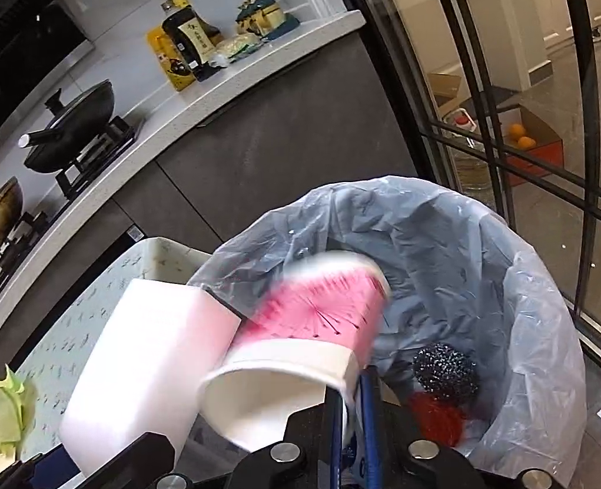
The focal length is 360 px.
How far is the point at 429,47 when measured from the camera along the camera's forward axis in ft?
2.200

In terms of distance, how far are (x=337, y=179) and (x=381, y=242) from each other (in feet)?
1.980

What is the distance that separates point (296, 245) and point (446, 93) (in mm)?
648

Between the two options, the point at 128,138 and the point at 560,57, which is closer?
the point at 560,57

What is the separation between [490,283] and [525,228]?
652 mm

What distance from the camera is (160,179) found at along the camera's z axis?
71.7cm

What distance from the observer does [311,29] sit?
0.694 m

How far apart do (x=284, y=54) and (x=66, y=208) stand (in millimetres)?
590

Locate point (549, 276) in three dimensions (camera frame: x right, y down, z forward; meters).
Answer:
(0.114, 0.012, 0.139)

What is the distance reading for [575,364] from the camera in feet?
0.359

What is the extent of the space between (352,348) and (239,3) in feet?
4.331

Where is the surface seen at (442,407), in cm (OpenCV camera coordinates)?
(14.5, 16.8, 33.1)

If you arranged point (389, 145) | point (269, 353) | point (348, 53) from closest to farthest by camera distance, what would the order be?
point (269, 353) < point (348, 53) < point (389, 145)

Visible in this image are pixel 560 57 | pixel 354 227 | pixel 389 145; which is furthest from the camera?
pixel 389 145

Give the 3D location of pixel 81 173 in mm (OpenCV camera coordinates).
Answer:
(-617, -214, 881)

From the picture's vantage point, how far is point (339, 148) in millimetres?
829

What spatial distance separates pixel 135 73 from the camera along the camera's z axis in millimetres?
1056

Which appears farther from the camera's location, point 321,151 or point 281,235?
point 321,151

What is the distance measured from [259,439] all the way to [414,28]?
82.1cm

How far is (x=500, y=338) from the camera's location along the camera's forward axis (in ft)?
0.815

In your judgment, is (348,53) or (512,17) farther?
(348,53)

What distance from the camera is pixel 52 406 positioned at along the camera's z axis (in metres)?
0.310

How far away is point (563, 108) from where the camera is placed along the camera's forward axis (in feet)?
1.394
